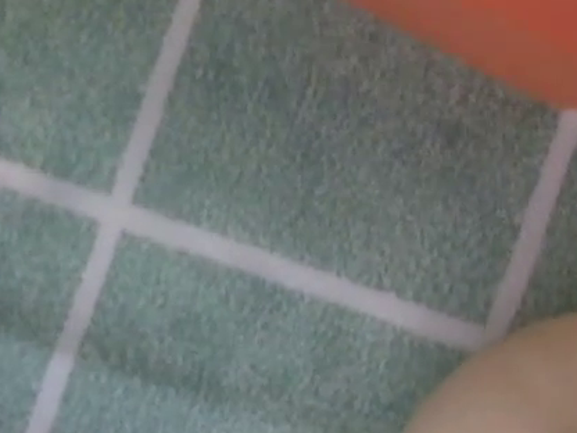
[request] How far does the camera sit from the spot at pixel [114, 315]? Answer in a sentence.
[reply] From the viewpoint of this photo, the spot at pixel [114, 315] is 148 mm away.
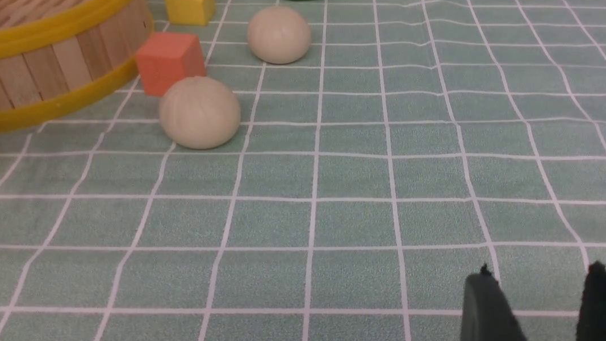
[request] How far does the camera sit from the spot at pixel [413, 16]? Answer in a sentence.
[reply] From the viewpoint of this photo, the spot at pixel [413, 16] is 483 mm away.
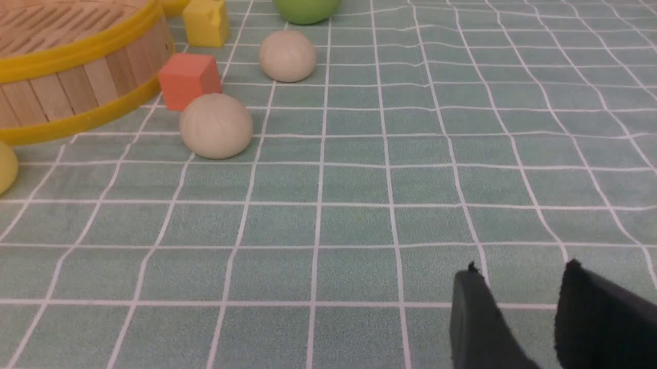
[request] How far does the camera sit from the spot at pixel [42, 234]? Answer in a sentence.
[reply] From the viewpoint of this photo, the spot at pixel [42, 234] is 294 mm away.
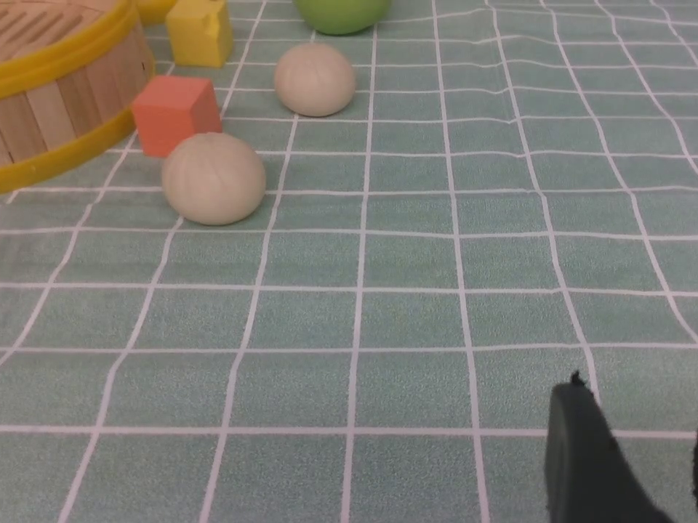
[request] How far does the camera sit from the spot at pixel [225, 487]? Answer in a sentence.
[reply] From the viewpoint of this photo, the spot at pixel [225, 487] is 240 mm away.
